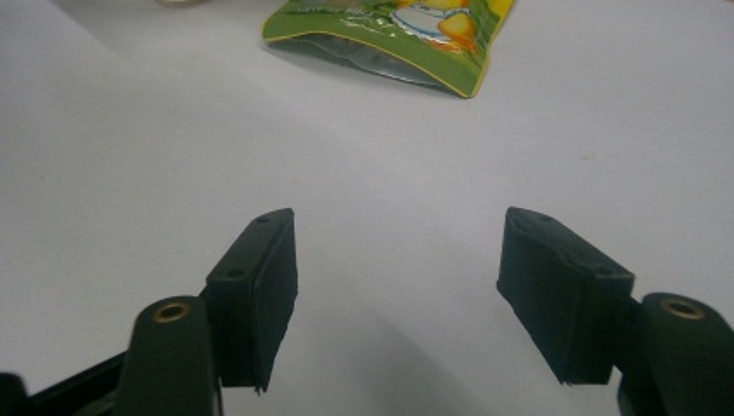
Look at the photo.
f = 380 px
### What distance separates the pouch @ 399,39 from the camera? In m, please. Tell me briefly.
The depth is 0.219m.

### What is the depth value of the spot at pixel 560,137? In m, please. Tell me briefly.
The spot at pixel 560,137 sits about 0.201m away.

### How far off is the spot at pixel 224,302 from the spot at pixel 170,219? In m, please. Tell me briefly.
My estimate is 0.118m.

